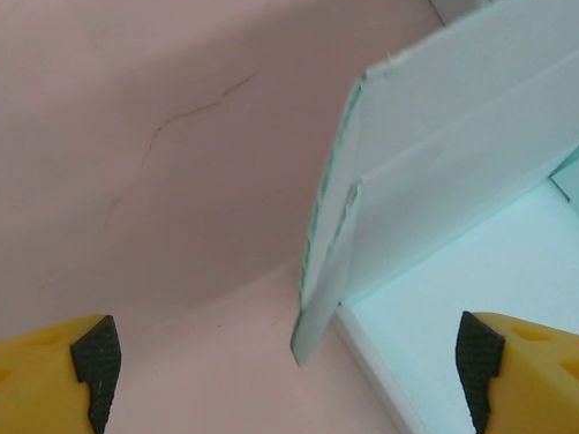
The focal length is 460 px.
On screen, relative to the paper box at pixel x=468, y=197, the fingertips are lower.
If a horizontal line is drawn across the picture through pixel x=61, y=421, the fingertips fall above it.
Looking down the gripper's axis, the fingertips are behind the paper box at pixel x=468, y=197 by 3.6 inches.
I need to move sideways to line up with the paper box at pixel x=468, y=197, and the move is 2.9 inches right.
